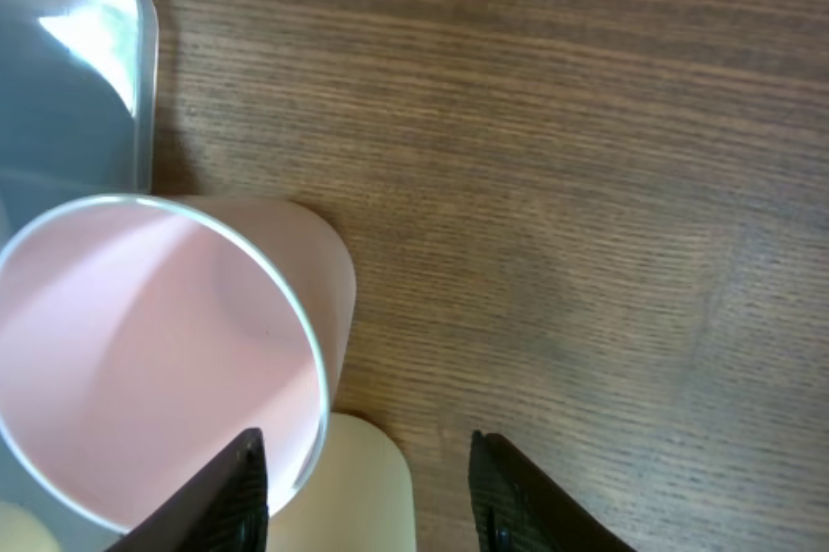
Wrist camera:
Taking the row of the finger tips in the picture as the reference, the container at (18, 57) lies above it.
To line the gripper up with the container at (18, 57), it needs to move 12.6 centimeters to the left.
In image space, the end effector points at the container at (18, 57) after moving up.
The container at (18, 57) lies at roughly 17.5 centimeters from the camera.
